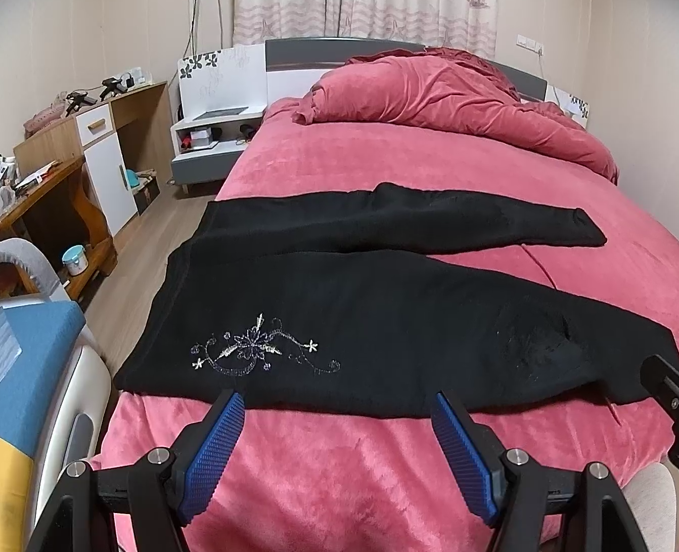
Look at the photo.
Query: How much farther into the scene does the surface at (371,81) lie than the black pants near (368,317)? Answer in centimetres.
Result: Roughly 69.4 centimetres
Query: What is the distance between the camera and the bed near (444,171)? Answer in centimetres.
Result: Roughly 70.5 centimetres
